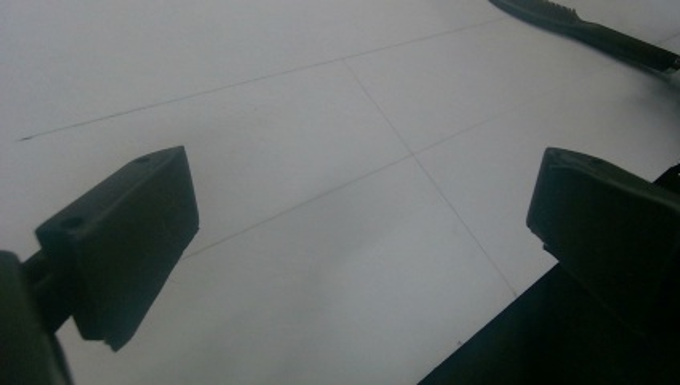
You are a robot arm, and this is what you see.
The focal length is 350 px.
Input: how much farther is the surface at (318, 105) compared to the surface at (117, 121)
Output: approx. 1.7 in
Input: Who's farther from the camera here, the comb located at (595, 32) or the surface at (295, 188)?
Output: the comb located at (595, 32)
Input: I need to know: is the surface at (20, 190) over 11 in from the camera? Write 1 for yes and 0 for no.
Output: 0
